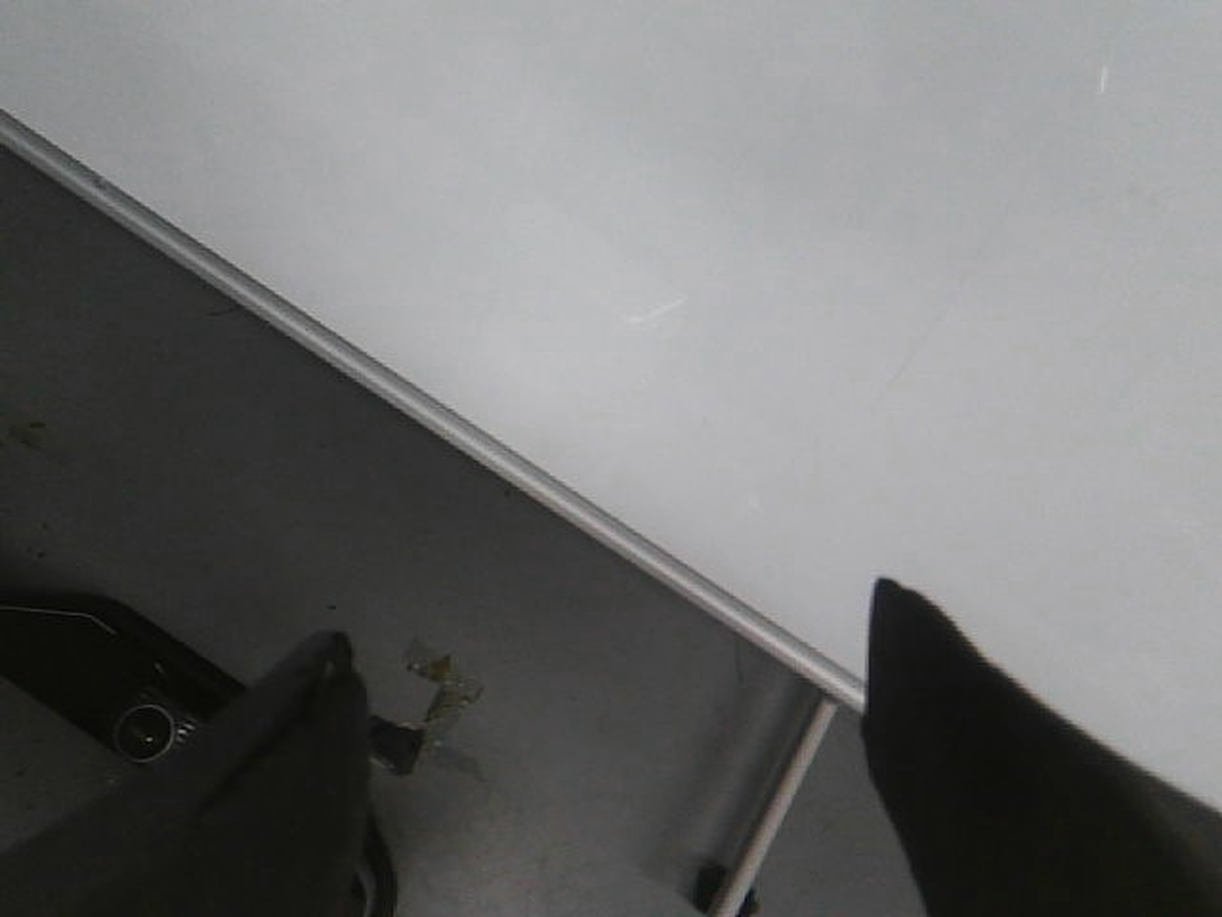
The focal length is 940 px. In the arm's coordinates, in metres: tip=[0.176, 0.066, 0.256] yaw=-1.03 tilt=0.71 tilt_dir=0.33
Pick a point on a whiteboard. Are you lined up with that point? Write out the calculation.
Whiteboard: at (833, 291)
Spot straight below the gripper: (469, 758)
Offset right in the image: about 0.114 m
Offset up in the image: about 0.155 m
Image right, in the arm's axes = (cos(yaw), sin(yaw)) = (cos(-1.03), sin(-1.03)) = (0.515, -0.857)
Image up, in the arm's axes = (-sin(yaw), cos(yaw)) = (0.857, 0.515)
Move = offset right * image right + offset up * image up = 0.114 * (0.515, -0.857) + 0.155 * (0.857, 0.515) = (0.192, -0.018) m
Goal = tip + move = (0.176, 0.066) + (0.192, -0.018) = (0.368, 0.048) m
Distance to move = sqrt(0.192^2 + (-0.018)^2) = 0.193 m
Lined up (within 0.02 m)? 0.193 >= 0.02, so no
